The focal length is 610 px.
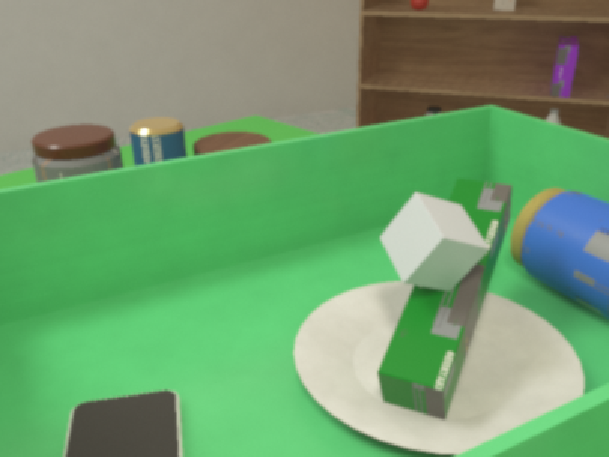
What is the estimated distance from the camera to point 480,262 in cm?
43.6

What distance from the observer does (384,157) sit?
65.3 centimetres

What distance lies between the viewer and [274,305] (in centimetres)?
54.0

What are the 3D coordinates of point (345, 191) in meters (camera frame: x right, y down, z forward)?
(0.043, -0.039, 0.645)

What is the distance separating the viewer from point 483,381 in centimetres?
43.8

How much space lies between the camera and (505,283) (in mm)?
573

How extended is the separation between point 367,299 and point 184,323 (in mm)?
160

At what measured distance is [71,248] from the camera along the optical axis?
20.55 inches

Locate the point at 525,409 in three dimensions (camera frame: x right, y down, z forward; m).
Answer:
(0.148, 0.122, 0.401)

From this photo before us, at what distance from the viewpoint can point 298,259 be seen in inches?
24.44

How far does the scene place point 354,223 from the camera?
667 mm

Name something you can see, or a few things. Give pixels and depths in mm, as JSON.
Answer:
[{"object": "cube", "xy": [433, 242], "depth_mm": 384}, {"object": "jar", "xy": [597, 253], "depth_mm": 486}, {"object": "plate", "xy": [487, 391], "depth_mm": 427}, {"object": "box", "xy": [445, 314], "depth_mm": 410}]

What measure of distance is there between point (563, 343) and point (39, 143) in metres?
0.51
